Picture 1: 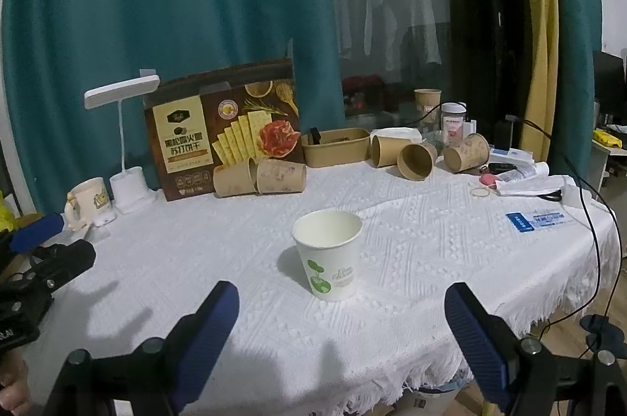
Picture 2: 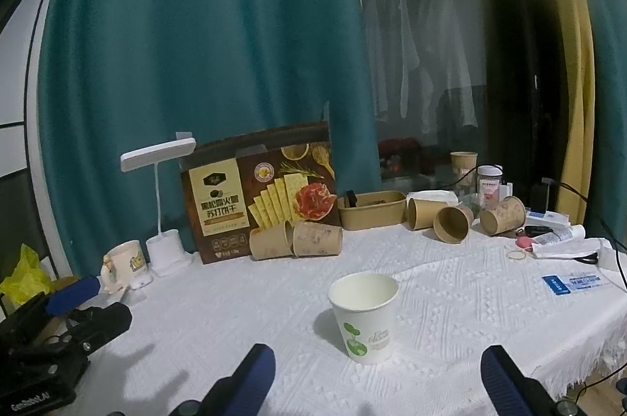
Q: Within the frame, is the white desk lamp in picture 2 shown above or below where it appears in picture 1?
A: Below
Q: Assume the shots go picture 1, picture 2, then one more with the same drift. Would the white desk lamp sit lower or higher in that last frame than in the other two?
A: Lower
